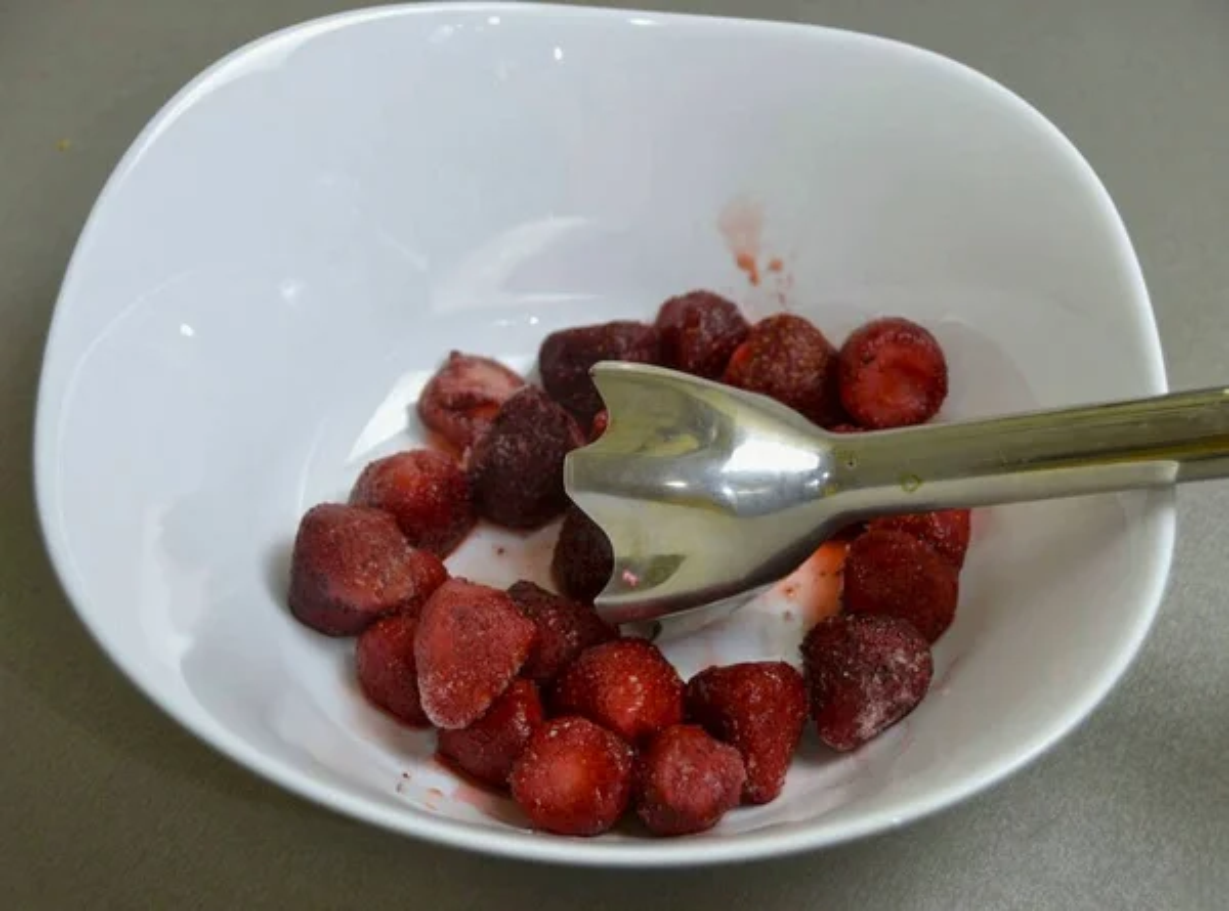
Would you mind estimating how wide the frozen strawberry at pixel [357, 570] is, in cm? Roughly 2.9 centimetres.
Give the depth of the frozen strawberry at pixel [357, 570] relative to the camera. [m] Maybe 0.419 metres.
